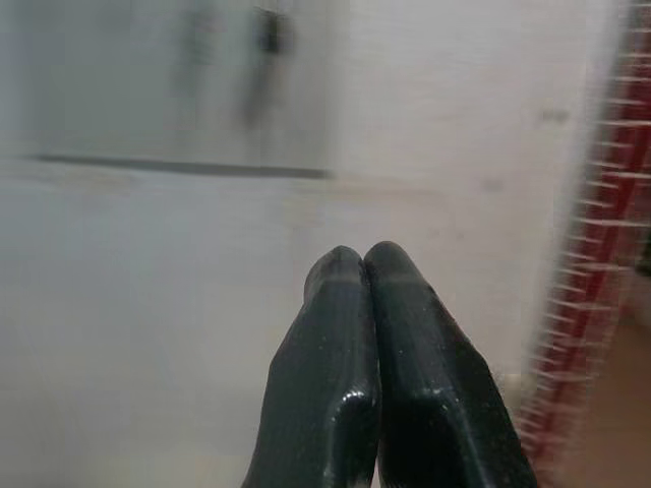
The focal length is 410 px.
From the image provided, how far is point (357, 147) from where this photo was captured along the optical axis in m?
0.42

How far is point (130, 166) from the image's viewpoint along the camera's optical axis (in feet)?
1.33

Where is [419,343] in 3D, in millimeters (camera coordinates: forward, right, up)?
(63, 14, -16)

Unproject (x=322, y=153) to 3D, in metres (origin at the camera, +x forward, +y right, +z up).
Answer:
(0.416, -0.003, 0.088)

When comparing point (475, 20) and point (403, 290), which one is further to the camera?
point (475, 20)

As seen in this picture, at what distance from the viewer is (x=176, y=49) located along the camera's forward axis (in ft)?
1.21

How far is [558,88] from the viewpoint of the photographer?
0.42 metres

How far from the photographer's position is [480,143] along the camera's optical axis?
1.416ft

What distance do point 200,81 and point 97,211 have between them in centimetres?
17.2

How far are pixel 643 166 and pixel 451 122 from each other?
0.20 metres

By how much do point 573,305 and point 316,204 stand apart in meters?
0.32

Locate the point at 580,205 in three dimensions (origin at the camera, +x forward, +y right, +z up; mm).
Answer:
(441, 274, 37)

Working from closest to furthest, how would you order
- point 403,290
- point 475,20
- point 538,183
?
1. point 403,290
2. point 475,20
3. point 538,183

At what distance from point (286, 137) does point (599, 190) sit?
33.2 cm

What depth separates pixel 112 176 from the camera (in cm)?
40.9

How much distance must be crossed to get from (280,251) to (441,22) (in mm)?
277

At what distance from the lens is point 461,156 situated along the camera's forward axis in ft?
1.42

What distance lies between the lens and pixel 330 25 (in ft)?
1.24

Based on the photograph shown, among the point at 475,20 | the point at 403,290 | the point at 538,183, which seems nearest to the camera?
the point at 403,290

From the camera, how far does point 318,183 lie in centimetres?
42.6

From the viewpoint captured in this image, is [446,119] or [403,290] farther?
[446,119]

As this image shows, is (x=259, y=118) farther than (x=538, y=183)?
No

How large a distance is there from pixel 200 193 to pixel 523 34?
1.167ft
